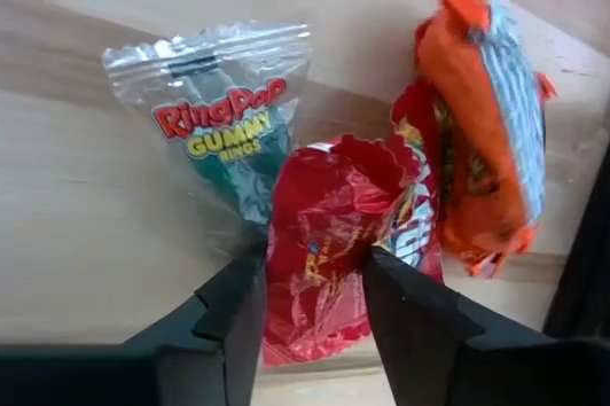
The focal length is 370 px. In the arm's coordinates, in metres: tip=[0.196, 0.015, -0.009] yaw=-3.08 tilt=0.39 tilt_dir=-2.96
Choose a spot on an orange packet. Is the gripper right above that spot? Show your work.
Orange packet: pixel (486, 126)
Going straight down, the gripper lands at: (322, 267)
Offset right in the picture ≈ 0.042 m
Offset up in the picture ≈ 0.040 m
Picture right, in the arm's axes = (cos(yaw), sin(yaw)) = (cos(-3.08), sin(-3.08)) = (-0.998, -0.062)
Picture up, in the arm's axes = (-sin(yaw), cos(yaw)) = (0.062, -0.998)
Move = offset right · picture right + offset up · picture up = 0.042 · (-0.998, -0.062) + 0.040 · (0.062, -0.998) = (-0.039, -0.043) m
Goal = tip + move = (0.196, 0.015) + (-0.039, -0.043) = (0.157, -0.028) m
Distance to move = √((-0.039)² + (-0.043)²) = 0.058 m
Lined up (within 0.02 m)? 0.058 ≥ 0.02, so no
